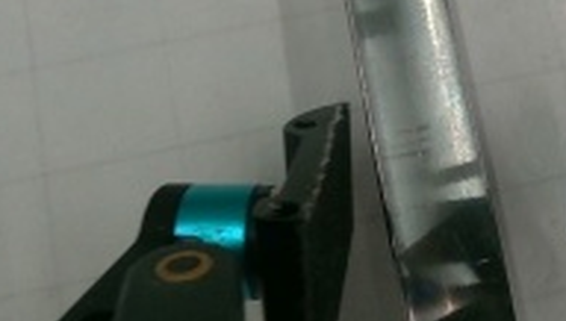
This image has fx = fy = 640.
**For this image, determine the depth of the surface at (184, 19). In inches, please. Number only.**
4.9

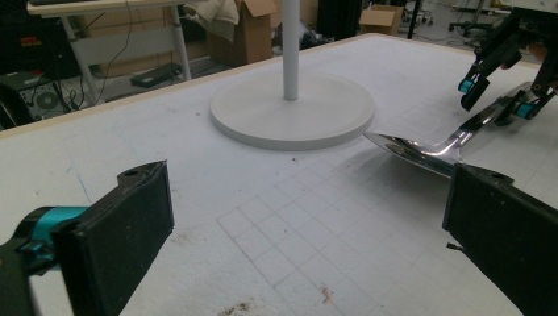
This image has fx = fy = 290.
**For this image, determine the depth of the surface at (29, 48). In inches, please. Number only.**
79.1

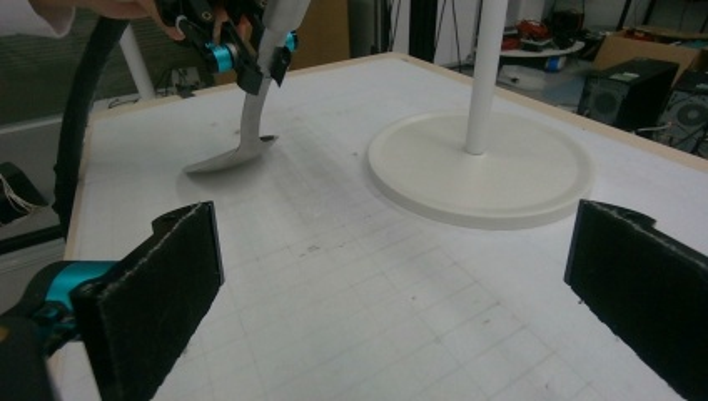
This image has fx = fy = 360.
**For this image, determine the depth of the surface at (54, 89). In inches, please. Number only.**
92.2

